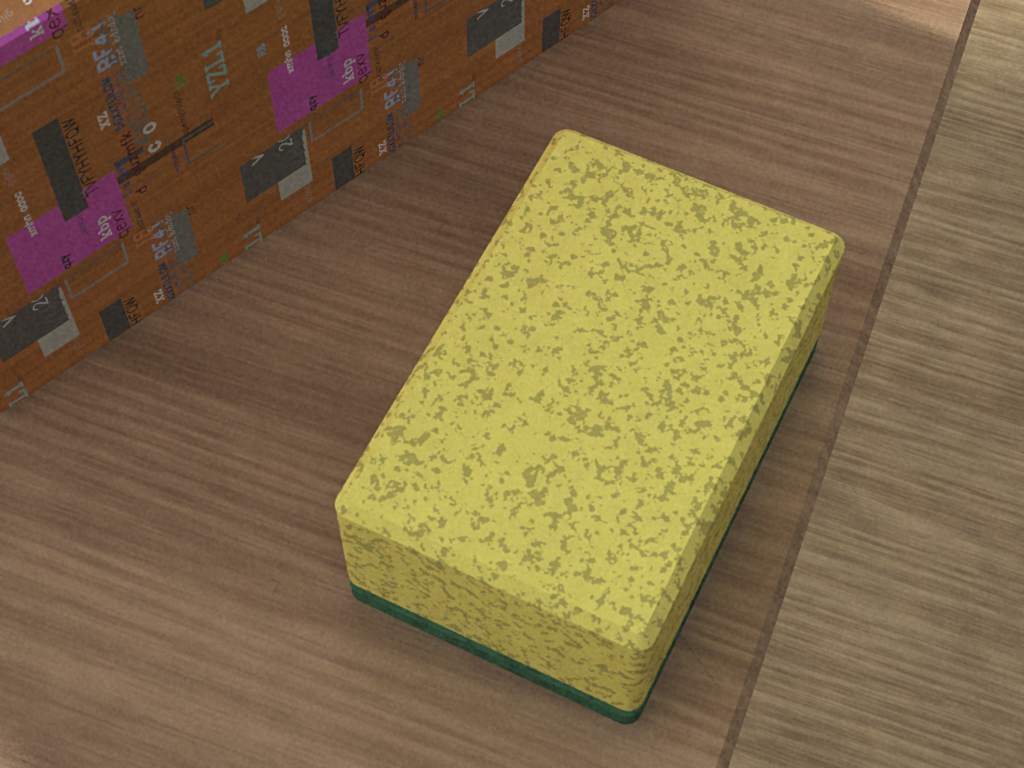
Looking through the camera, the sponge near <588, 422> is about 12 inches away.
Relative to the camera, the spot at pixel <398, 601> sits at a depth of 12 inches.
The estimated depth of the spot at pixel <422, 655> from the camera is 13 inches.
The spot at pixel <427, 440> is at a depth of 12 inches.
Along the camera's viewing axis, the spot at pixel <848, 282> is 14 inches out.
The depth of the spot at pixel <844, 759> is 43 inches.
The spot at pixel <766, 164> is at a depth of 15 inches.
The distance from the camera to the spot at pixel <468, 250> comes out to 14 inches.
